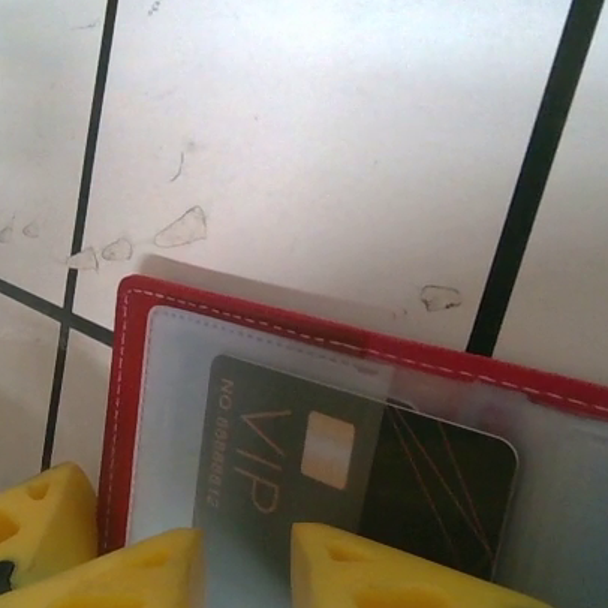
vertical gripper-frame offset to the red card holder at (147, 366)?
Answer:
You need 12 millimeters up.
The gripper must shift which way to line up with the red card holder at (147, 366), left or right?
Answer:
Pretty sure it's left.
